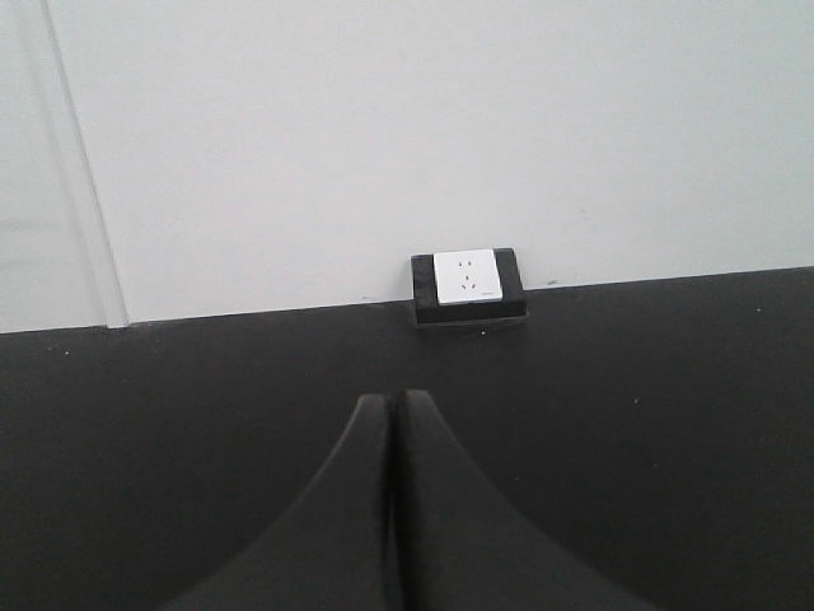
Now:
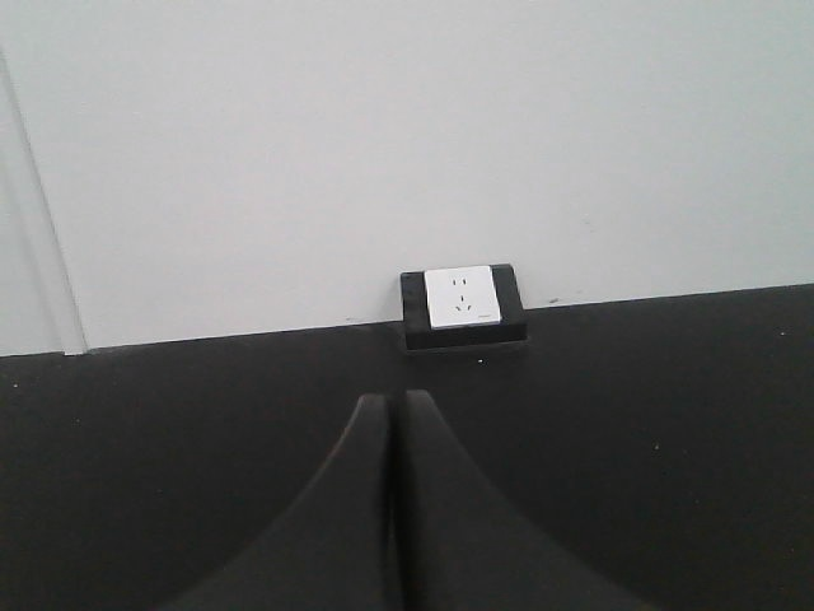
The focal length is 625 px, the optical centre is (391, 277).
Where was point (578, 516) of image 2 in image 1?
[562, 455]
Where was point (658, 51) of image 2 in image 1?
[646, 53]
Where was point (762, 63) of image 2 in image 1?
[742, 64]
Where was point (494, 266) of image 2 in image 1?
[497, 250]
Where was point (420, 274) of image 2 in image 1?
[429, 256]
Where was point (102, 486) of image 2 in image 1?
[150, 432]
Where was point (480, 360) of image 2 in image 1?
[482, 332]
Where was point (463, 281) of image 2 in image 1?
[468, 263]
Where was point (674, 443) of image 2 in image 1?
[651, 399]
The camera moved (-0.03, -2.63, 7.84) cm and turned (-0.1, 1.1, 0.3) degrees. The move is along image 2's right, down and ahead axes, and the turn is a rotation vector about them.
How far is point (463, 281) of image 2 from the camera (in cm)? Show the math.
In image 1: (468, 263)
Lens distortion: small
With the camera's turn undone = (468, 263) rotated by (0.1, -1.1, -0.3) degrees = (456, 262)
Disparity in y = 262 - 281 = -19 px
Pixels from centre = 262 - 277 = -15 px
Depth = (focal length × move down - pixels from centre × move ahead) / disparity = (625 × (-2.63) - (-15) × 7.84) / (-19) = (-1643.75 - (-117.6)) / (-19) = -1526.15 / (-19) = 80.3 cm
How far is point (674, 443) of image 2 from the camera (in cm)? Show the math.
In image 1: (651, 399)
Lens distortion: small
With the camera's turn undone = (651, 399) rotated by (0.1, -1.1, -0.3) degrees = (638, 396)
Disparity in y = 396 - 443 = -47 px
Pixels from centre = 396 - 277 = 119 px
Depth = (focal length × move down - pixels from centre × move ahead) / disparity = (625 × (-2.63) - 119 × 7.84) / (-47) = (-1643.75 - 932.96) / (-47) = -2576.71 / (-47) = 54.8 cm
